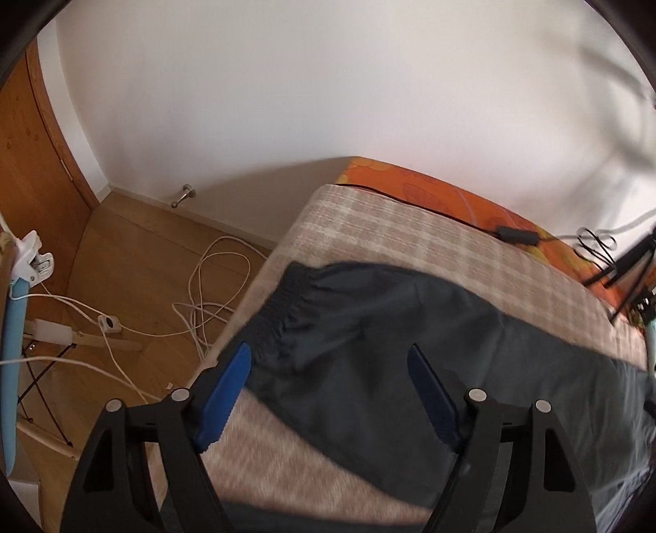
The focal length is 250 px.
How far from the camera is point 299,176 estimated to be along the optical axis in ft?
1.463

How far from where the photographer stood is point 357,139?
1.122ft

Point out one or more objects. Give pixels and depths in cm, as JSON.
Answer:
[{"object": "checked blanket", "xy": [410, 238], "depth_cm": 25.2}]

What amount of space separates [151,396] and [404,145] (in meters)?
0.717

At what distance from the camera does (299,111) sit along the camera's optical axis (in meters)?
0.333

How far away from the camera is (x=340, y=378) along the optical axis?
17.0 centimetres

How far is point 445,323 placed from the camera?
190mm

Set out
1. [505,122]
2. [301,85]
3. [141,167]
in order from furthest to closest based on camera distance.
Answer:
[141,167], [301,85], [505,122]

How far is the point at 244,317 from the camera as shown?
204 mm

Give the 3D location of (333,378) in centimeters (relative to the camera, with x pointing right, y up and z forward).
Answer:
(0.5, -7.1, 17.0)

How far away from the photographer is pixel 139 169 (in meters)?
0.619

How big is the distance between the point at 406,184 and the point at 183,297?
57.8cm

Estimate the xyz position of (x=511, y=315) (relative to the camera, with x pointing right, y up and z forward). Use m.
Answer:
(0.185, -0.037, 0.204)

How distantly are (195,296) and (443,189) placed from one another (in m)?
0.597

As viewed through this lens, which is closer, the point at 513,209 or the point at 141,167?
the point at 513,209

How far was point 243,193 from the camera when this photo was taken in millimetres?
544

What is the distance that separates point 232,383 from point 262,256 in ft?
1.980

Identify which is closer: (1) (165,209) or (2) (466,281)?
(2) (466,281)
